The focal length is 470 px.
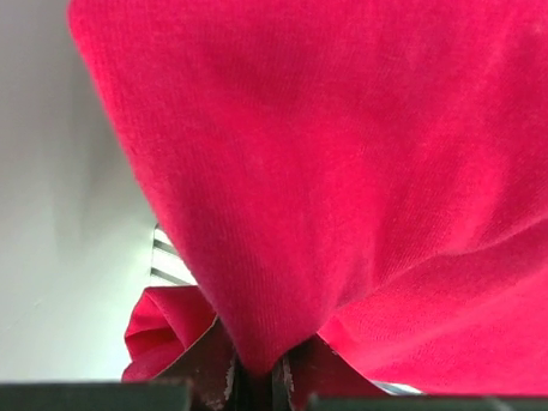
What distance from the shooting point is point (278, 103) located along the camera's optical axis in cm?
10.9

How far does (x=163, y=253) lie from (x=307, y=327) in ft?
0.786

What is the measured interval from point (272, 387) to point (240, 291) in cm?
2.0

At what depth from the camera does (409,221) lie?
0.420 ft

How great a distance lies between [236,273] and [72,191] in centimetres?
11.7

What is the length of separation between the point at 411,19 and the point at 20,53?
0.339ft

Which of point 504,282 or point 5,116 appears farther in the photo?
point 504,282

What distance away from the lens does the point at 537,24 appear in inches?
4.74

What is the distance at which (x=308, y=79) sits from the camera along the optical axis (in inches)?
4.34

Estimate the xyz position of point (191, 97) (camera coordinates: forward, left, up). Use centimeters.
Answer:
(9.8, 1.7, 2.2)

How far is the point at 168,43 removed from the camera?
9.6 cm

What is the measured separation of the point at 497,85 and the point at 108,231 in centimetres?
18.5

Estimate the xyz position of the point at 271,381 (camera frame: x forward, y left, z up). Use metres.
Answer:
(0.086, 0.000, -0.033)

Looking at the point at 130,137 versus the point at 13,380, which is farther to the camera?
the point at 13,380

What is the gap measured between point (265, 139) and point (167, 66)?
0.026 m

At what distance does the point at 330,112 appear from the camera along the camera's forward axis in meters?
0.115

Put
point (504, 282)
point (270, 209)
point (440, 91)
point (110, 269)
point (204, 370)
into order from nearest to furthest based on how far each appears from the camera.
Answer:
point (204, 370) < point (270, 209) < point (440, 91) < point (504, 282) < point (110, 269)

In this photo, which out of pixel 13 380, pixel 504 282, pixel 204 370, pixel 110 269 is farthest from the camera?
pixel 110 269

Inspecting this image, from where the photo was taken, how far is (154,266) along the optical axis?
335mm

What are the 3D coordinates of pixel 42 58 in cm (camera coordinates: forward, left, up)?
(14.0, 6.8, 4.3)

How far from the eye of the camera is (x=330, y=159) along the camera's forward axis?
4.54 inches

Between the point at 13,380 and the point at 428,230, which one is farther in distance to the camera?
the point at 13,380

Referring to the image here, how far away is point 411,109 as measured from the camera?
122 mm
